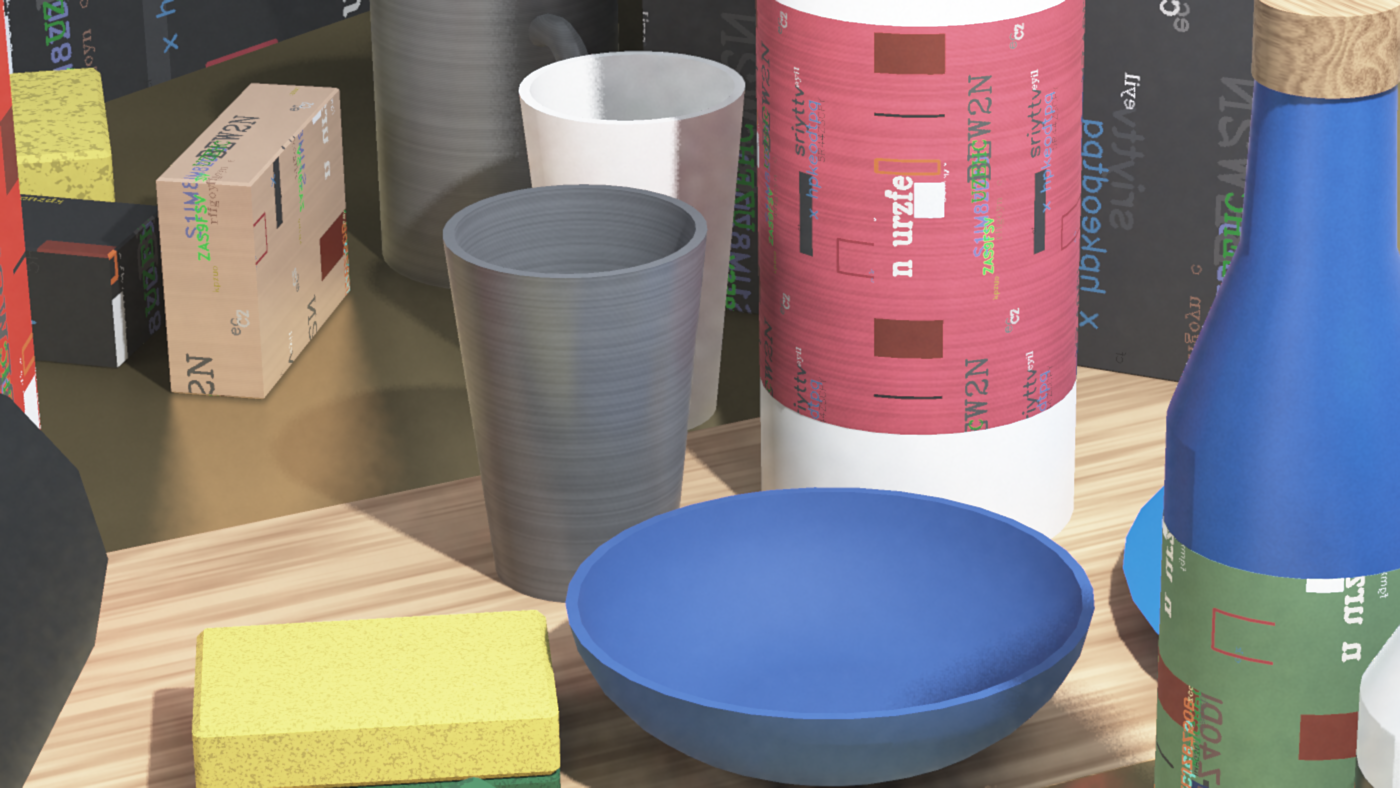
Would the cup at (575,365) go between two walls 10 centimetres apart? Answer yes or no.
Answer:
yes
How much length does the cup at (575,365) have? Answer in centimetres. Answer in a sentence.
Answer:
Judging from the image, the cup at (575,365) is about 10 centimetres long.
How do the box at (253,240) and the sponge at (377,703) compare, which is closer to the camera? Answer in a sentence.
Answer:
The nearer to the camera, of the box at (253,240) and the sponge at (377,703), is the sponge.
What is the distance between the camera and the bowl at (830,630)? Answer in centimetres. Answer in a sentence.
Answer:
The camera sees the bowl at (830,630) at a depth of 106 centimetres.
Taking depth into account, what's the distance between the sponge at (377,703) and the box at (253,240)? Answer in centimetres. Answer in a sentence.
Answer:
The distance from the sponge at (377,703) to the box at (253,240) is 25 centimetres.
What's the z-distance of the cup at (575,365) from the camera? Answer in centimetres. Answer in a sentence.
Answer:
The range from the camera to the cup at (575,365) is 105 centimetres.
